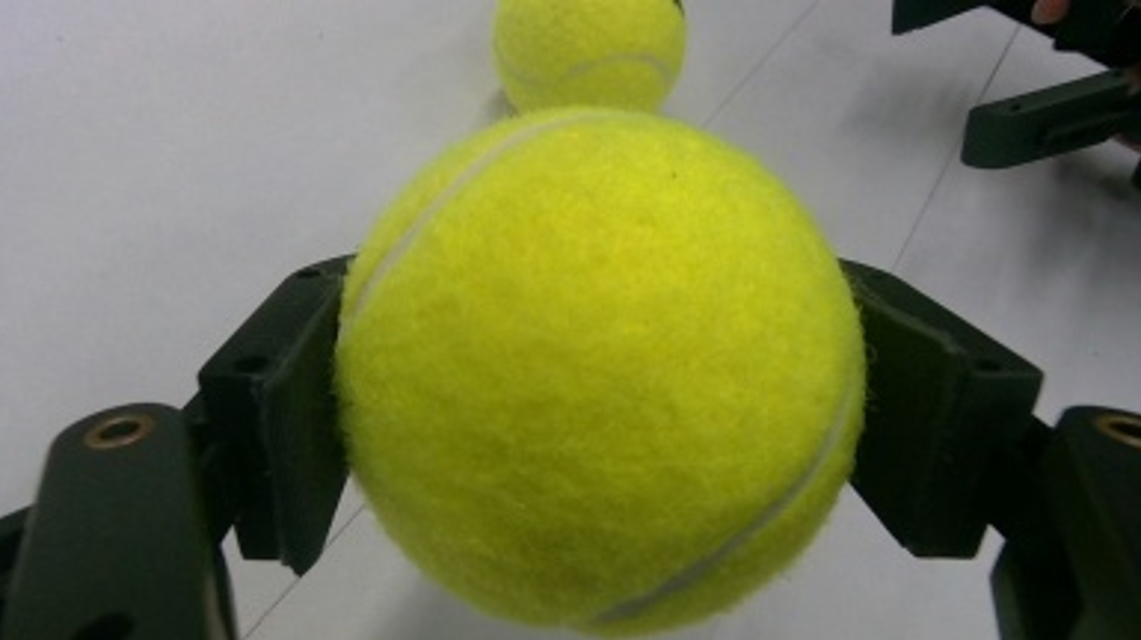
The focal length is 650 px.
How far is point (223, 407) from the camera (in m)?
0.076
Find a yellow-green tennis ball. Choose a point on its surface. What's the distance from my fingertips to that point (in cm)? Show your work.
Where the fingertips would meet: pixel (570, 327), depth: about 10.8 cm
Yellow-green tennis ball: pixel (582, 51), depth: about 19.6 cm
Ahead = object depth - fingertip depth = 19.6 - 10.8 = 8.8 cm
Right of the fingertips: about 0.8 cm
Down from the fingertips: about -8.8 cm
Straight-line distance = sqrt(ahead^2 + right^2 + down^2) = sqrt(8.8^2 + 0.8^2 + (-8.8)^2) = 12.5 cm
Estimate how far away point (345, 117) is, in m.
0.228
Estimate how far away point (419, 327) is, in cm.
7.8
